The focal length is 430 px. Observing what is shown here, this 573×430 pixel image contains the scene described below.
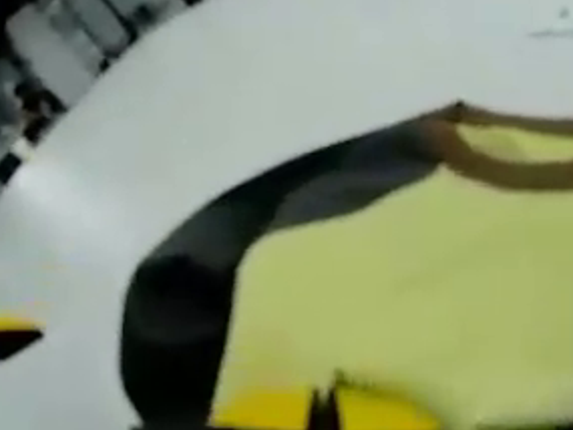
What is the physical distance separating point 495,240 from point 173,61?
860mm

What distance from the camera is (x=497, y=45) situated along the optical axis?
273 millimetres

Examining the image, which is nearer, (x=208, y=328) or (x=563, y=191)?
(x=563, y=191)

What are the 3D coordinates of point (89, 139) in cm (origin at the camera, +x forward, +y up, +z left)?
(85.2, 16.1, 43.8)

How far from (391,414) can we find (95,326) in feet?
1.00

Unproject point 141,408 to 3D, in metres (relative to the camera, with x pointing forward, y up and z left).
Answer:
(0.207, -0.108, 0.081)

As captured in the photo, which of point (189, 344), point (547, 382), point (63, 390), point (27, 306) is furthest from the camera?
point (27, 306)

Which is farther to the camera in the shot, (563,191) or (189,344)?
(189,344)

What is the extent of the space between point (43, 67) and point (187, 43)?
524.0 cm

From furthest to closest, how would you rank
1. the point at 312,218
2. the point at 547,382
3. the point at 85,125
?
the point at 85,125, the point at 312,218, the point at 547,382

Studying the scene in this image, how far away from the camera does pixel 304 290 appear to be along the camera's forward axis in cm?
19.2

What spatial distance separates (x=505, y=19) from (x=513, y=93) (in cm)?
10.9

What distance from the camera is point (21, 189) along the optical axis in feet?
3.39

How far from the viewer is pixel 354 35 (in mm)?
420

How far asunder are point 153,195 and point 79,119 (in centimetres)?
92.0

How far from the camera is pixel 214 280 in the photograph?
222 millimetres

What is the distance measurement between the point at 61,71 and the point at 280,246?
19.898ft

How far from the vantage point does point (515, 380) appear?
11.8cm

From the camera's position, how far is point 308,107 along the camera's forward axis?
0.37 m

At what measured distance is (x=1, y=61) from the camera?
4453 mm

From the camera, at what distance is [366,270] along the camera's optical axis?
0.19 metres

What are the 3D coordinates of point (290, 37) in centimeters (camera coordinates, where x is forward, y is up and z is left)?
(53.2, 23.9, -0.3)

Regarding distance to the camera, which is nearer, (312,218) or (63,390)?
(312,218)
